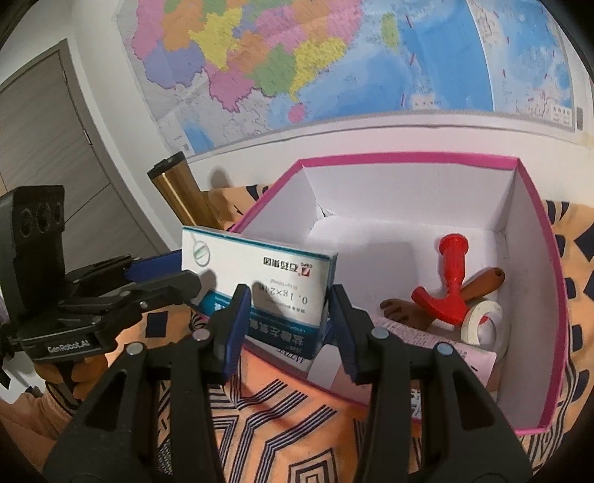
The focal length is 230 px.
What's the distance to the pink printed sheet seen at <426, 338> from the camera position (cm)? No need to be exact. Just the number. 14
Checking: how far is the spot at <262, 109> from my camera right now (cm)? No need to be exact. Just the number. 34
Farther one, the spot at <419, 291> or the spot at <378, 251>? spot at <378, 251>
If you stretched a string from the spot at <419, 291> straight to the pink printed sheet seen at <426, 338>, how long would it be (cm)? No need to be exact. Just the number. 4
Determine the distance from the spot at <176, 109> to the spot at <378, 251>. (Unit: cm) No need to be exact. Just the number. 55
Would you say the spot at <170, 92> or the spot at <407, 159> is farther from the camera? spot at <170, 92>
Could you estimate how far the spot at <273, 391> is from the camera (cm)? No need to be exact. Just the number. 19
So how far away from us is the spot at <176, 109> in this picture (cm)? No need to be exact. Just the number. 46
